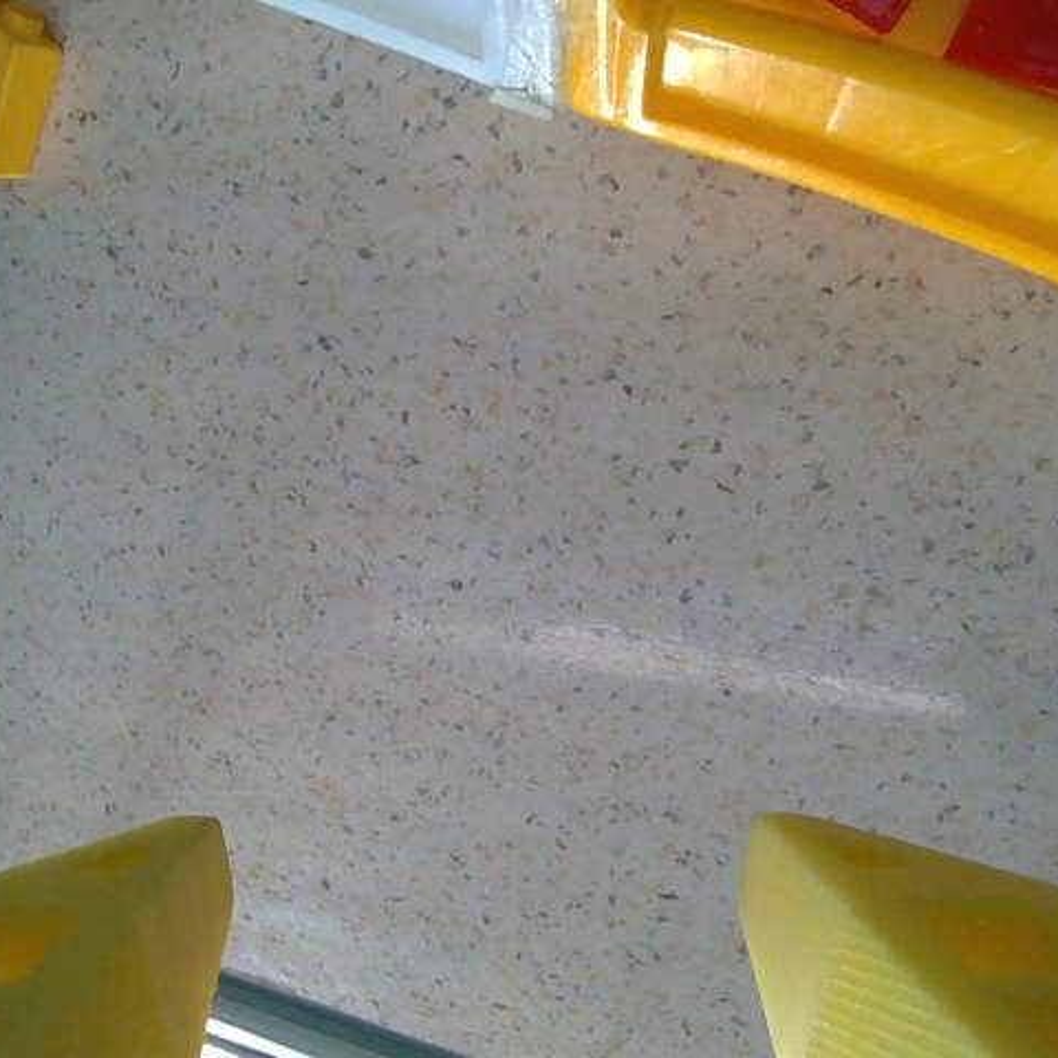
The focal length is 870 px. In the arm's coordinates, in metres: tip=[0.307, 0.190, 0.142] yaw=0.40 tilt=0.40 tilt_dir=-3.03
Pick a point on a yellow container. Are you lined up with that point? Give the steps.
Yellow container: at (772, 87)
Spot straight below the gripper: (687, 507)
Offset right in the image ~ 0.015 m
Offset up in the image ~ 0.085 m
Image right, in the arm's axes = (cos(yaw), sin(yaw)) = (cos(0.40), sin(0.40)) = (0.921, 0.389)
Image up, in the arm's axes = (-sin(yaw), cos(yaw)) = (-0.389, 0.921)
Move = offset right * image right + offset up * image up = 0.015 * (0.921, 0.389) + 0.085 * (-0.389, 0.921) = (-0.019, 0.084) m
Target = tip + move = (0.307, 0.190) + (-0.019, 0.084) = (0.288, 0.274) m
Length of the move = sqrt((-0.019)**2 + 0.084**2) = 0.086 m
Lined up (within 0.02 m)? 0.086 >= 0.02, so no
